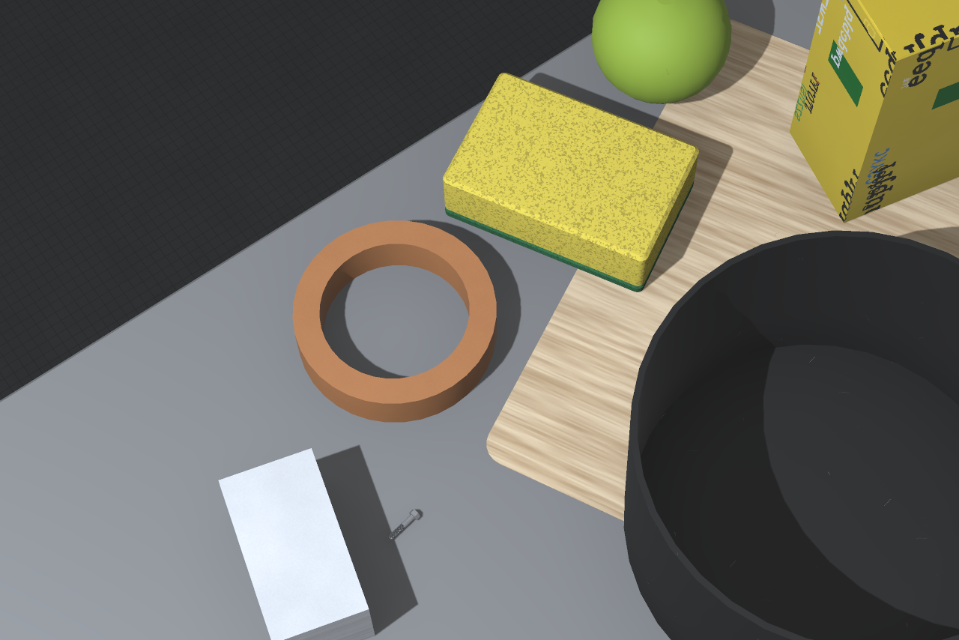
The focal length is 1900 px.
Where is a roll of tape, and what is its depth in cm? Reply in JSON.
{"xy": [373, 255], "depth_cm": 98.2}
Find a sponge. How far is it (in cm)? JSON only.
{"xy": [570, 181], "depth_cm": 97.3}
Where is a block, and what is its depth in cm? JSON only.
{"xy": [296, 551], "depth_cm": 88.4}
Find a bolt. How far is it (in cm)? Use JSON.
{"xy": [404, 524], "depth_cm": 93.0}
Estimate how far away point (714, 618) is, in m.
0.821
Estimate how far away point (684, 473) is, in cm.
93.8
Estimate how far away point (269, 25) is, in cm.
209.3
